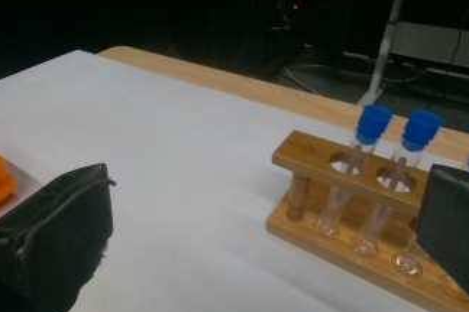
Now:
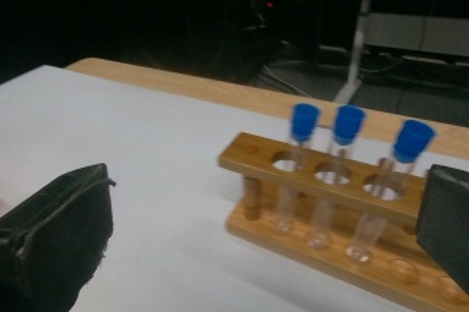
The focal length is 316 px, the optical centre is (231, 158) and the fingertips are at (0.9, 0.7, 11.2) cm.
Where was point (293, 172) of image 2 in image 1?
[352, 175]
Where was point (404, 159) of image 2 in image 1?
out of view
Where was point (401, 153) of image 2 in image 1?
out of view
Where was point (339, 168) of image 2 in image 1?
[401, 175]
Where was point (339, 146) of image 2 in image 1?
[405, 152]
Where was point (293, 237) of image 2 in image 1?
[337, 242]
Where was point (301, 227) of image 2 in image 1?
[346, 232]
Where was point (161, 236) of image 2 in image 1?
[198, 229]
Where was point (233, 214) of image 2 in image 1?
[274, 213]
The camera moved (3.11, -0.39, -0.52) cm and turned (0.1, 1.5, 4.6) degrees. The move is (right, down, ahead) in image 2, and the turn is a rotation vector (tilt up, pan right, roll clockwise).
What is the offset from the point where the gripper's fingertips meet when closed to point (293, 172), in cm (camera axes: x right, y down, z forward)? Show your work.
Match in image 1: (352, 175)
Lens distortion: small
Without the rotation = (352, 175) rotated by (-0.1, -1.5, -4.6) degrees = (344, 166)
Shift in x = 344 − 293 = 51 px
Pixels from centre = 344 − 231 = 113 px
Depth = (focal length × move right − pixels from centre × move ahead) / shift = (316 × 3.11 − 113 × (-0.52)) / 51 = (982.76 − (-58.76)) / 51 = 1041.52 / 51 = 20.4 cm
Right of the camera = (x − centre x) × depth / focal length = (293 − 231) × 20.4 / 316 = 4.0 cm
Down from the camera = (y − centre y) × depth / focal length = (172 − 158) × 20.4 / 316 = 0.9 cm
From the fingertips = (right, down, depth) − fingertips = (4.0, 0.9, 20.4) − (0.9, 0.7, 11.2) = (3.1, 0.2, 9.2) cm
Between the fingers? no
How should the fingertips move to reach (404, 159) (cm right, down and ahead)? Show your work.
Match in image 1: out of view, so can't triangulate
Depth ≈ 16.6 cm
Right of the camera = (x − centre x) × depth / focal length = (404 − 231) × 16.6 / 316 = 9.1 cm
Down from the camera = (y − centre y) × depth / focal length = (159 − 158) × 16.6 / 316 = 0.1 cm
From the fingertips = (right, down, depth) − fingertips = (9.1, 0.1, 16.6) − (0.9, 0.7, 11.2) = (8.2, -0.6, 5.4) cm
Between the fingers? no
